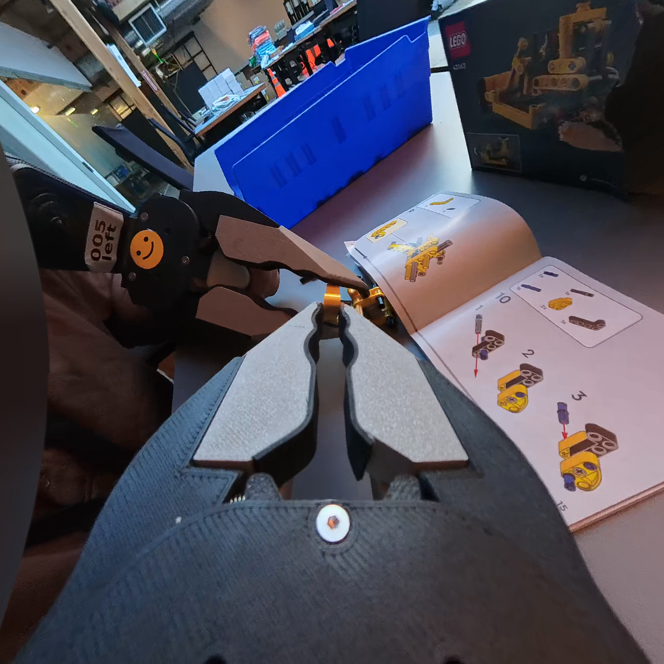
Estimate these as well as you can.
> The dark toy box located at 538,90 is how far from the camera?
7.2 inches
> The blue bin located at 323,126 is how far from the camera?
12.8 inches
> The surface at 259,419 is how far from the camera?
2.9 inches
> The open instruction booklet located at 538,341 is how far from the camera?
6.0 inches
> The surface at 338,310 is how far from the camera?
5.4 inches
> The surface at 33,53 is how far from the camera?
164.9 inches
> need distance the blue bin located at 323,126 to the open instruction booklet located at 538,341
12.8 inches
